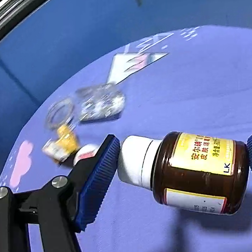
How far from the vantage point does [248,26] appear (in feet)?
2.90

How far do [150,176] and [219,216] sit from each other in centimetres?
11.4

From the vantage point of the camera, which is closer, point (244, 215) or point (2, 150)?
point (244, 215)

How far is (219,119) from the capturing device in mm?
231

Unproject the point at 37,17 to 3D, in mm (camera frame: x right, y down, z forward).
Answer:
(-189, -199, 374)

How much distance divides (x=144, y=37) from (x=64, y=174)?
0.42 m

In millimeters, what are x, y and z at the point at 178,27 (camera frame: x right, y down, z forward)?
(154, -303, 615)

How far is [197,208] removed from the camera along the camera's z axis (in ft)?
0.34

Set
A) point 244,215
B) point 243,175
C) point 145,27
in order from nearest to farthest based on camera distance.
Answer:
point 243,175 < point 244,215 < point 145,27

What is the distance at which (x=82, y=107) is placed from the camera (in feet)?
1.14

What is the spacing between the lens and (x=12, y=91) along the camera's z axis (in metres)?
0.42

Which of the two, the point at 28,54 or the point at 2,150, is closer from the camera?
the point at 28,54

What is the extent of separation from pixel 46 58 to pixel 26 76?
2.28 inches

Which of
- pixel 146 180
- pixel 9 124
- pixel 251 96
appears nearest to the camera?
pixel 146 180

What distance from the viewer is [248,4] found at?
804mm

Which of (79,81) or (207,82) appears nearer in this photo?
(207,82)

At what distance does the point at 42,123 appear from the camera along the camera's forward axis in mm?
380

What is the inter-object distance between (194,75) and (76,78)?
23.2 cm

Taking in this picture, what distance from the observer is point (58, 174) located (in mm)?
298

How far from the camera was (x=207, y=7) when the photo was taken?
653mm

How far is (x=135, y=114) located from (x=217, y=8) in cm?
66.1

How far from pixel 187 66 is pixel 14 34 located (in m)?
0.33

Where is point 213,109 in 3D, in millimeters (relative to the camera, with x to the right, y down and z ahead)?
(102, -19, 243)
